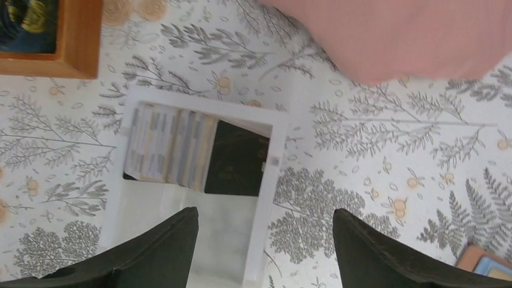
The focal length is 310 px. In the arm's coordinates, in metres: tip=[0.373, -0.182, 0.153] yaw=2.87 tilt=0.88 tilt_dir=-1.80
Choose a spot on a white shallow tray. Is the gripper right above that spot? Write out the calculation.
White shallow tray: pixel (227, 272)
Going straight down, the gripper lands at: (272, 202)
Offset right in the image ≈ -0.047 m
Offset up in the image ≈ -0.073 m
Image right, in the arm's axes = (cos(yaw), sin(yaw)) = (cos(2.87), sin(2.87)) = (-0.963, 0.268)
Image up, in the arm's axes = (-sin(yaw), cos(yaw)) = (-0.268, -0.963)
Move = offset right · image right + offset up · image up = -0.047 · (-0.963, 0.268) + (-0.073) · (-0.268, -0.963) = (0.065, 0.058) m
Goal = tip + move = (0.373, -0.182) + (0.065, 0.058) = (0.438, -0.124) m
Distance to move = √(0.065² + 0.058²) = 0.087 m
Lined up (within 0.02 m)? 0.087 ≥ 0.02, so no
